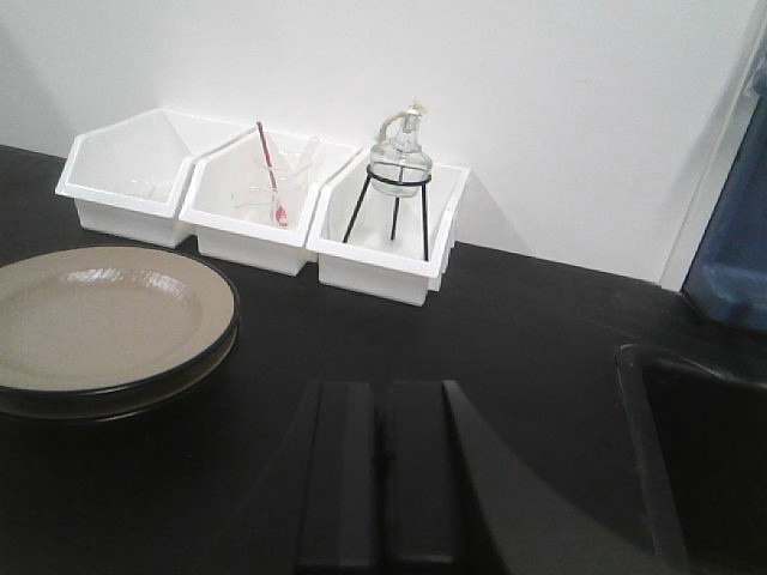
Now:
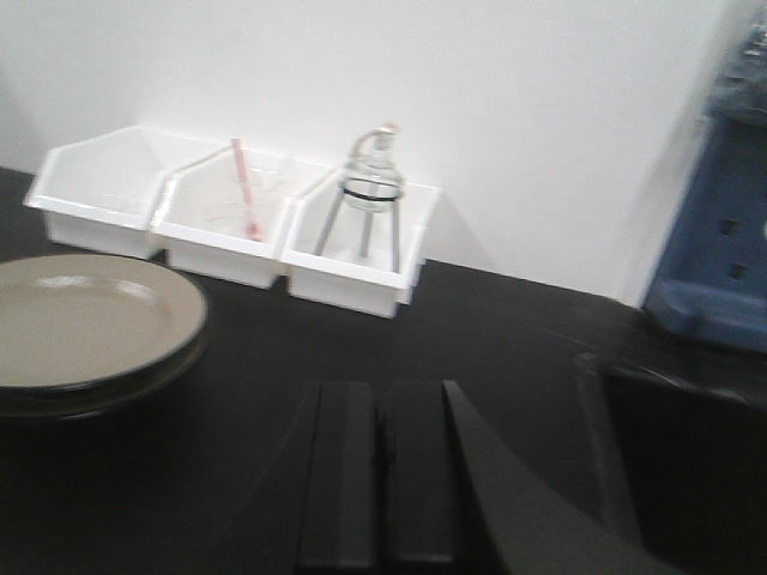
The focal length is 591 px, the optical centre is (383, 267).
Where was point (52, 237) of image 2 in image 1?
[80, 225]
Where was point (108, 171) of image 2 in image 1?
[134, 157]
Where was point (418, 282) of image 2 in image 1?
[448, 267]
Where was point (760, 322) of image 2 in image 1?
out of view
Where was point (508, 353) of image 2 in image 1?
[543, 343]
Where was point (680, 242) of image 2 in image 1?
[724, 224]
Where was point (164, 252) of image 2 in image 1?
[192, 238]
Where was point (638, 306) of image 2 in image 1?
[679, 290]
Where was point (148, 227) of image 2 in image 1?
[174, 214]
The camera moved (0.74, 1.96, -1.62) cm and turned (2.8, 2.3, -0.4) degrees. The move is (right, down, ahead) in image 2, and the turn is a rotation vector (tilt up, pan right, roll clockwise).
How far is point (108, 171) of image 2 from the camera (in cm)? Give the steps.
Match in image 1: (134, 157)
Lens distortion: small
Corrected for the turn = (134, 157) rotated by (-2.8, -2.3, 0.4) degrees = (108, 183)
Shift in y = 183 − 171 = 12 px
Pixels from centre = 183 − 267 = -84 px
Depth = (focal length × move down − pixels from centre × move ahead) ÷ shift = (591 × 1.96 − (-84) × (-1.62)) ÷ 12 = (1158.36 − 136.08) ÷ 12 = 1022.28 ÷ 12 = 85.2 cm
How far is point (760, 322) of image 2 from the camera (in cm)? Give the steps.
Match in image 1: out of view, so can't triangulate
Depth ≈ 75.2 cm
